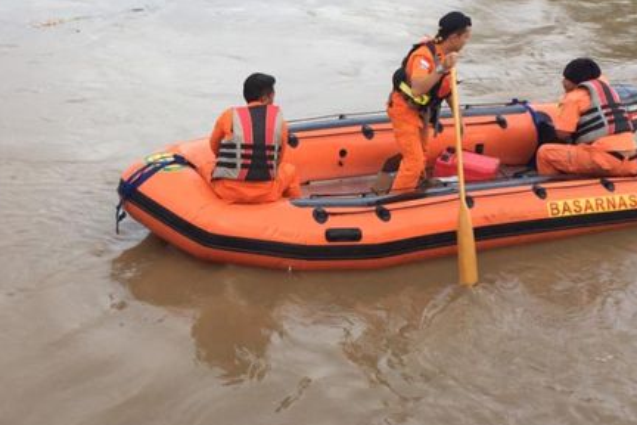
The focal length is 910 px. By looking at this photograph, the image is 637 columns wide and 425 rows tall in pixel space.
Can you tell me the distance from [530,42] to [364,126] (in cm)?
360

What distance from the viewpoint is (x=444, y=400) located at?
3.85m

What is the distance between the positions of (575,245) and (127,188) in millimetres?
2521

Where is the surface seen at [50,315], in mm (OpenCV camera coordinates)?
(-1237, 472, 4240)

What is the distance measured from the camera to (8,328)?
4.13 meters

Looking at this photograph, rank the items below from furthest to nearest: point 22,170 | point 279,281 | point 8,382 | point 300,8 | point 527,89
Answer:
point 300,8 → point 527,89 → point 22,170 → point 279,281 → point 8,382

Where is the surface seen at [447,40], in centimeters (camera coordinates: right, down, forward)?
(71, -95, 498)

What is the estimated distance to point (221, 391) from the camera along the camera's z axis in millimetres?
3845

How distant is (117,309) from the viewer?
4333mm

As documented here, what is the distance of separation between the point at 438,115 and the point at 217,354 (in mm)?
2112

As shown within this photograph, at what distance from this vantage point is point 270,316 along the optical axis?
438 centimetres

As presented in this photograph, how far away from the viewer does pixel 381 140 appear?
5640 mm

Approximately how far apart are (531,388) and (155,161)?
7.44ft

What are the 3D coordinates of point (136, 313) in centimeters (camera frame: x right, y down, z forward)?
(-86, 47, 431)

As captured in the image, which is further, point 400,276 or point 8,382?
point 400,276

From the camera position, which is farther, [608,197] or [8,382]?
[608,197]

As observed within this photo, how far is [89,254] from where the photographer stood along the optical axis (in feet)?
15.6

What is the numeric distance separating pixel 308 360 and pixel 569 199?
195 cm

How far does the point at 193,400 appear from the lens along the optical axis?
12.4ft

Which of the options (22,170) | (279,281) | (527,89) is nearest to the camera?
(279,281)

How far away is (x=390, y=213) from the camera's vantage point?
480 cm

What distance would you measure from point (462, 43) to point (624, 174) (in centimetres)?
128
